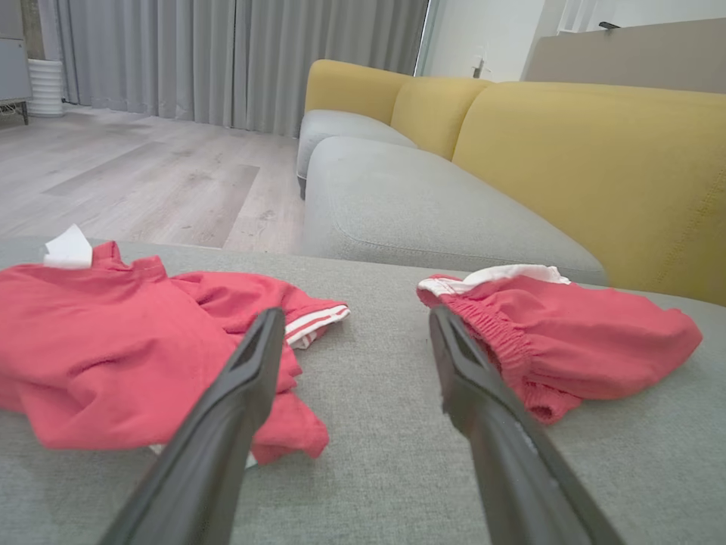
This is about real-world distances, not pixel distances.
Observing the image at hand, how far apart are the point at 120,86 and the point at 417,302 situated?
3.746 meters

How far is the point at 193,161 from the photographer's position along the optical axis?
81.51 inches

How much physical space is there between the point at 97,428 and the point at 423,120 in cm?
207.5

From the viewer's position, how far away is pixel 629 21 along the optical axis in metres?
1.465

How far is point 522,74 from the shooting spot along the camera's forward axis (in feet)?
5.633

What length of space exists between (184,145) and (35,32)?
3.963 ft

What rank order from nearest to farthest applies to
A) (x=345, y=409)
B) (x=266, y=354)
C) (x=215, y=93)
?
1. (x=266, y=354)
2. (x=345, y=409)
3. (x=215, y=93)

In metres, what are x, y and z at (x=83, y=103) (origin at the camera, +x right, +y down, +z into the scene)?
(-2.352, -1.429, 3.045)

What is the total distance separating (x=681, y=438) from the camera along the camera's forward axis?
242mm

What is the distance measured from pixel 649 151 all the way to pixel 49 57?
386.3cm

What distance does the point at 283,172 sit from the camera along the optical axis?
222.2 centimetres

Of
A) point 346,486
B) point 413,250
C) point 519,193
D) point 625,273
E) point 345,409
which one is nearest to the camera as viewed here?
point 346,486

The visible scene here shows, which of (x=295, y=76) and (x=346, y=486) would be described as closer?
(x=346, y=486)

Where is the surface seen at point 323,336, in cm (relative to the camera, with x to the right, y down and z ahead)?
(-2.9, 4.8, 27.2)

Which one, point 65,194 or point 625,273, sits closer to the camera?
point 625,273

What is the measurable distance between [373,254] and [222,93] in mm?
3251

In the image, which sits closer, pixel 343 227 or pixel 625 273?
pixel 343 227

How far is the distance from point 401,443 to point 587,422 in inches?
5.16

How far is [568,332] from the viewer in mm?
251

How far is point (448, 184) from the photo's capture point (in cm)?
92.9

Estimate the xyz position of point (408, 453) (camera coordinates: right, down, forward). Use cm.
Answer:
(2.5, 9.8, 19.7)

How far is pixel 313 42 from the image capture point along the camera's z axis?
123.94 inches

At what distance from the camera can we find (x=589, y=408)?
0.252 m
